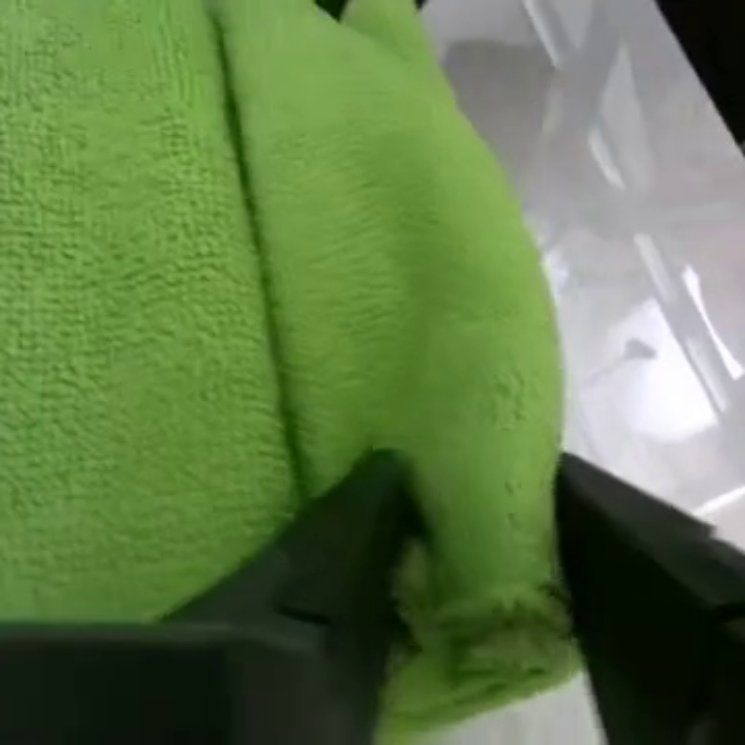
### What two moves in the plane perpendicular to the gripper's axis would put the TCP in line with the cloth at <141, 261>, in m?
It's 0.052 metres to the left and 0.037 metres up.

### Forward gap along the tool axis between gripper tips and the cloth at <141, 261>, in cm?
Something like 0.8 centimetres.

